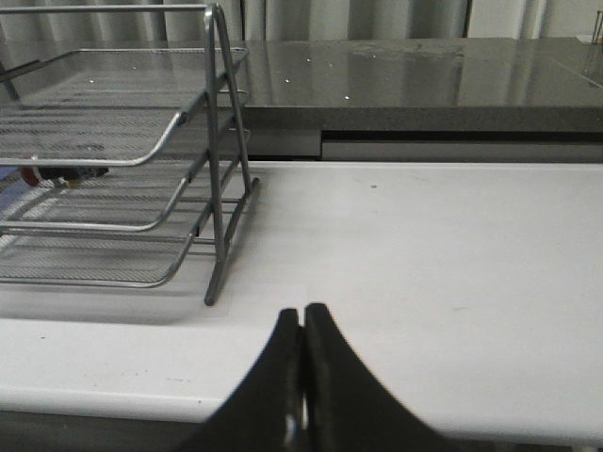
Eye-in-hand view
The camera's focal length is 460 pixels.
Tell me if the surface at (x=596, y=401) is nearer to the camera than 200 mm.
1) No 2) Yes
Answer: 1
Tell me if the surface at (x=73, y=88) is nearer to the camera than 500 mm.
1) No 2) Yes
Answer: 1
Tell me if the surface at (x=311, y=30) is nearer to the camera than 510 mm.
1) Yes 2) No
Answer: 2
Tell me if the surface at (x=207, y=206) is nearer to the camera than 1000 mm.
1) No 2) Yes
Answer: 2
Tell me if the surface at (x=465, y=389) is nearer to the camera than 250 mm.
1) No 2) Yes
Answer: 1
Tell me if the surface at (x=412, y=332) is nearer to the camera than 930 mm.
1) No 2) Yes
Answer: 2
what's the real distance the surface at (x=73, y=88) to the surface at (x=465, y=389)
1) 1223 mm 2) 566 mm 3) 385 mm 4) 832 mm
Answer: 2
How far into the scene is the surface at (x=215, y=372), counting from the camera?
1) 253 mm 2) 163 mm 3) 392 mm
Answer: 3
